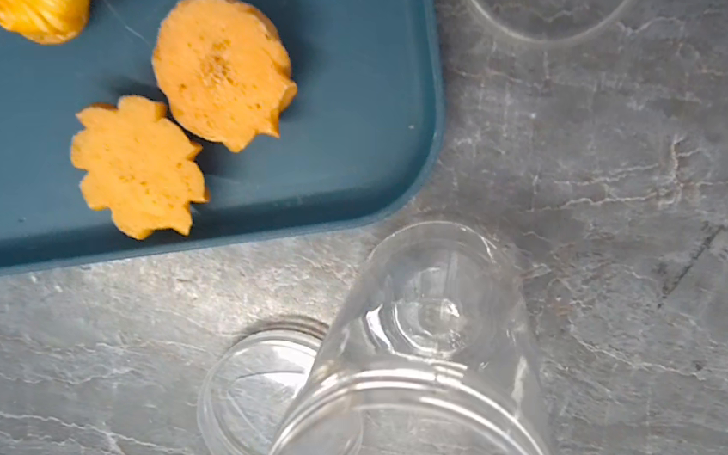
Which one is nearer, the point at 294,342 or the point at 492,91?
the point at 492,91

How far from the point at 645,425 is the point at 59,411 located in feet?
0.807

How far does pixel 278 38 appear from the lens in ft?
0.621

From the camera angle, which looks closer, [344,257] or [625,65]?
[625,65]

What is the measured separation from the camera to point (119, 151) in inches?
8.03

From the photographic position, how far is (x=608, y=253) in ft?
0.672

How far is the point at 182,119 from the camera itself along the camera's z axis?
0.651ft

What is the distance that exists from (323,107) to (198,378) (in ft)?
0.374

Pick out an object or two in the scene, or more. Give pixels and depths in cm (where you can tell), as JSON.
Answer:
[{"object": "loose lid", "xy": [241, 390], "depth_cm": 23.8}, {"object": "empty jar", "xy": [412, 451]}]

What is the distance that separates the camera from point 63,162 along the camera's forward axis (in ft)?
0.733

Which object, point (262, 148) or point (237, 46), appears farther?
point (262, 148)

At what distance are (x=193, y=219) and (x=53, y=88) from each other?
2.29 inches

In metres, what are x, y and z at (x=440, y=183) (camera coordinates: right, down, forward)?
(0.028, -0.013, 0.207)

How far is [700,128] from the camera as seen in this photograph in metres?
0.191

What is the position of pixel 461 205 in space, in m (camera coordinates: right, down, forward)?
(0.036, -0.006, 0.208)

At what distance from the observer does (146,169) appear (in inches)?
8.02

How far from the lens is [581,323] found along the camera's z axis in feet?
0.696
